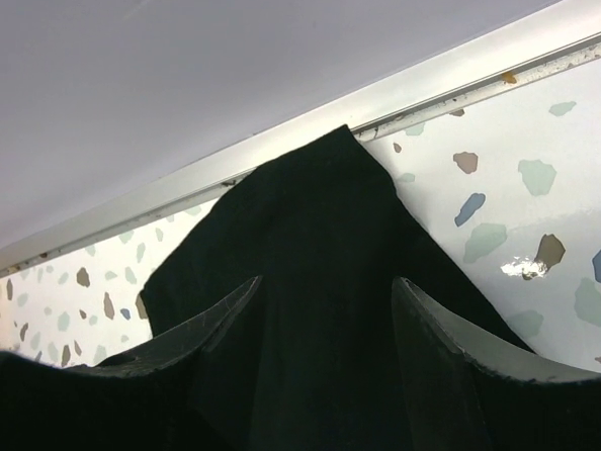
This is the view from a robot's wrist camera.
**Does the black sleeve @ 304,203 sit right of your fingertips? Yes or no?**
No.

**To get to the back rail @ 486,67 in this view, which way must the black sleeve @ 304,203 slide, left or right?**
right

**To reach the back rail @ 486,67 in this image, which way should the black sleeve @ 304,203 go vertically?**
up

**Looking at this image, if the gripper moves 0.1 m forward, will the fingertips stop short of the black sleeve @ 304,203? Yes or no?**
No.

